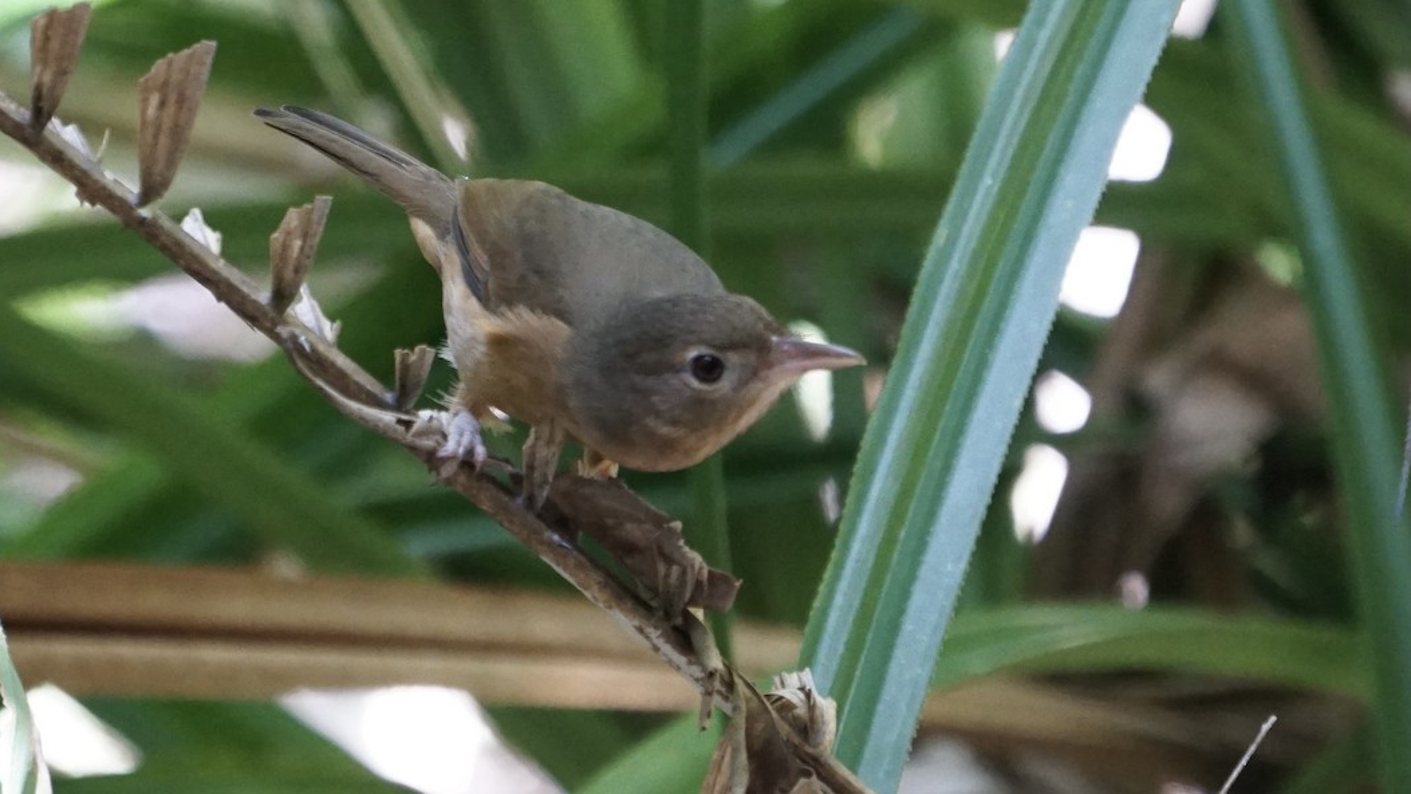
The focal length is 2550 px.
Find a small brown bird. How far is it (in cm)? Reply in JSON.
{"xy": [578, 319], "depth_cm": 45.2}
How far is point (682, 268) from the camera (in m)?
0.45
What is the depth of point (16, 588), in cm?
43.4
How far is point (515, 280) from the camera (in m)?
0.47
